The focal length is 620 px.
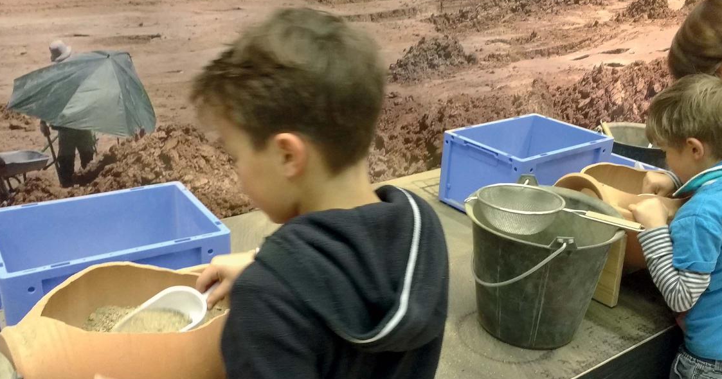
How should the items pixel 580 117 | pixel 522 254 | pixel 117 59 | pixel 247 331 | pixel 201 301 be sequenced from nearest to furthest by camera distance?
pixel 247 331 → pixel 201 301 → pixel 522 254 → pixel 117 59 → pixel 580 117

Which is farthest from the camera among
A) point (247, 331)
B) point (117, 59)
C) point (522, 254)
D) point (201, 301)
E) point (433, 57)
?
point (433, 57)

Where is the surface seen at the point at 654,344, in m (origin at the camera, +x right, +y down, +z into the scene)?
(0.66, 0.35, 1.37)

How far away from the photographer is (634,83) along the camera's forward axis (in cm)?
282

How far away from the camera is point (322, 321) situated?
621 millimetres

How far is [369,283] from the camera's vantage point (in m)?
0.64

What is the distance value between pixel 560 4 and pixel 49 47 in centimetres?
185

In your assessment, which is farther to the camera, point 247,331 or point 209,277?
point 209,277

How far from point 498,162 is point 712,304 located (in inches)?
27.5

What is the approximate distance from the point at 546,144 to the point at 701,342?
1.03 metres

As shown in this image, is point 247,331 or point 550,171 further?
point 550,171

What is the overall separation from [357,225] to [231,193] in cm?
131

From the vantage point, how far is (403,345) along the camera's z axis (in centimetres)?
66

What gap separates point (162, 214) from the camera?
60.6 inches

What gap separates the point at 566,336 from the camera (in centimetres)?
133

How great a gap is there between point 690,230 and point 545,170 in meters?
0.60

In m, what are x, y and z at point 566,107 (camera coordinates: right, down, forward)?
(0.87, -0.35, 2.63)

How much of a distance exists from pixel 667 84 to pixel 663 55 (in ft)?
0.44

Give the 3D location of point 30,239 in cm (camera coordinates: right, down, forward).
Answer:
(-73, 11, 139)

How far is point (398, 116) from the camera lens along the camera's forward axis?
2.17m

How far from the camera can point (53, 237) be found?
1.42 m

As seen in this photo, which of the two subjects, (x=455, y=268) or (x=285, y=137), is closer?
(x=285, y=137)

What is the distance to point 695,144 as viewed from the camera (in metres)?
1.29
